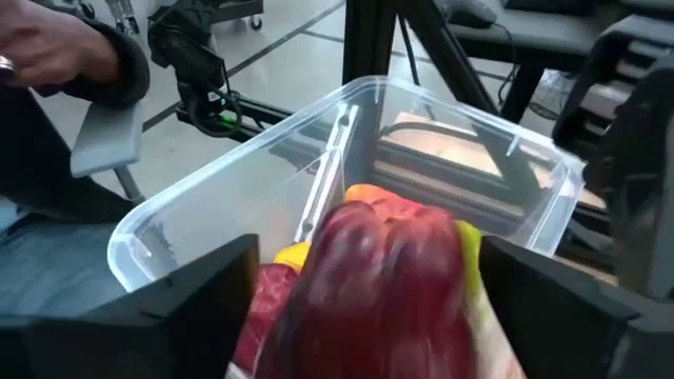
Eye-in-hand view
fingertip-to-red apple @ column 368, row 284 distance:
1.1 centimetres.
